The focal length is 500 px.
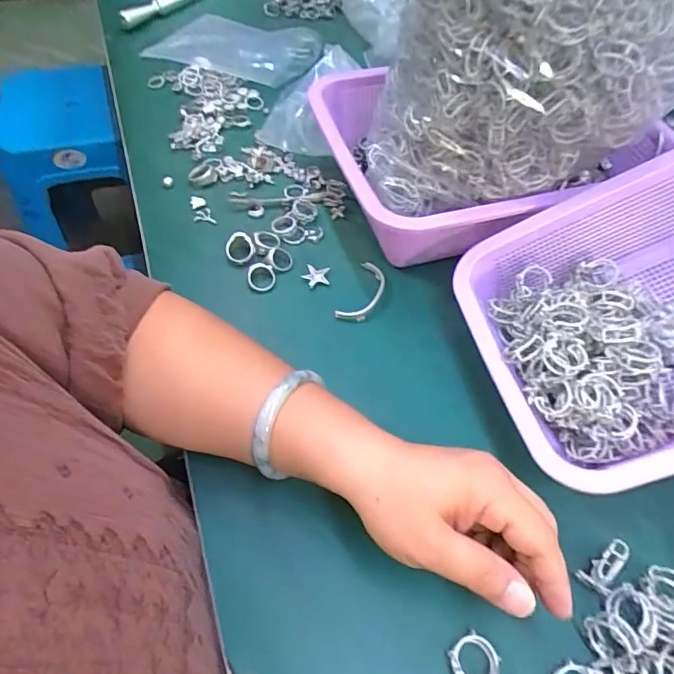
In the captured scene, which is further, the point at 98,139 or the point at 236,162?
the point at 98,139

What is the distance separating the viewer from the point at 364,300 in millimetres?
414

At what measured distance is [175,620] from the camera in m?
0.225

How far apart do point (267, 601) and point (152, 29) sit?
2.348 ft

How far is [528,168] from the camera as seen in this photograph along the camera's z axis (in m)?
0.359

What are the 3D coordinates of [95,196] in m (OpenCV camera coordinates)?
(-0.453, -0.264, 0.931)

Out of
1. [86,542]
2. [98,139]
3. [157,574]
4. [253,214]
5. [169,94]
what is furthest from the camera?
[98,139]

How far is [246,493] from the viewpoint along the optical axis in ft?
1.049

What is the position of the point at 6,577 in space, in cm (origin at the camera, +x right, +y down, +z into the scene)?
(-11.3, 8.2, 17.1)

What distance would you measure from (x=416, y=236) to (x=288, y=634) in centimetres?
27.5

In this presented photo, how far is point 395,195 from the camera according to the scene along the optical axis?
1.332 feet

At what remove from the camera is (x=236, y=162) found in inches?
19.76

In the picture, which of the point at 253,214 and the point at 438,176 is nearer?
the point at 438,176

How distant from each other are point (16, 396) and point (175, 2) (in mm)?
684

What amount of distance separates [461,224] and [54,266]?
0.267 meters

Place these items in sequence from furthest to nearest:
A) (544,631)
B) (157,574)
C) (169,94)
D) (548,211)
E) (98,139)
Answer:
1. (98,139)
2. (169,94)
3. (548,211)
4. (544,631)
5. (157,574)

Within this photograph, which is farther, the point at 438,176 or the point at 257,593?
the point at 438,176

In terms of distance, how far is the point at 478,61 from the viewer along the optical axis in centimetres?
30.5

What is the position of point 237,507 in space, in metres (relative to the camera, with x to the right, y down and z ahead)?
(-0.063, 0.107, 0.315)

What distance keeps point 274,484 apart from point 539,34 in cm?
31.3

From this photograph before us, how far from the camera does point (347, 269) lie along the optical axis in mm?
439

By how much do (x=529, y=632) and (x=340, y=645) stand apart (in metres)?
0.107

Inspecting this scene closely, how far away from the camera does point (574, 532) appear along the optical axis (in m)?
0.328
